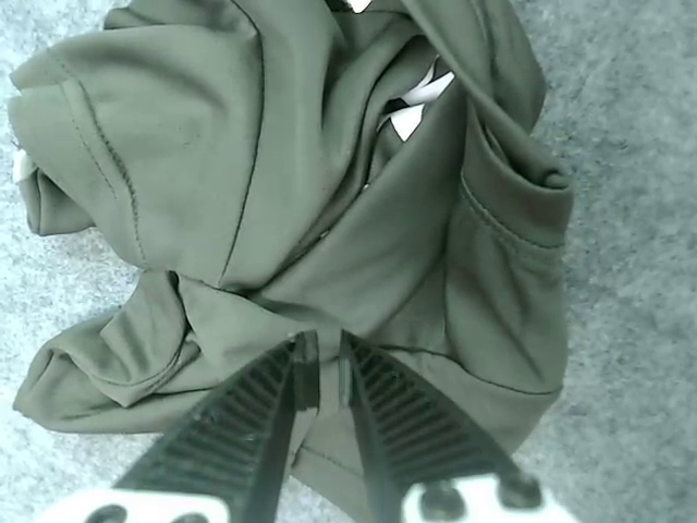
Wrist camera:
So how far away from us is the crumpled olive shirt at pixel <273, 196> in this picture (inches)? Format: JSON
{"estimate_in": 6.0}
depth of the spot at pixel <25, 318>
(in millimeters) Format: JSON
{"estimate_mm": 206}
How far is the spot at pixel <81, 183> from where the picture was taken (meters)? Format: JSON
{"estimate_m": 0.162}
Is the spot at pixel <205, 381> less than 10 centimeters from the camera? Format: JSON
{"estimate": false}
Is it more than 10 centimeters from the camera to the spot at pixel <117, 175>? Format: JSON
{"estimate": true}
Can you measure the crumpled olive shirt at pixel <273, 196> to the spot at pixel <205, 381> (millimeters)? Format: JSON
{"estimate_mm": 79}
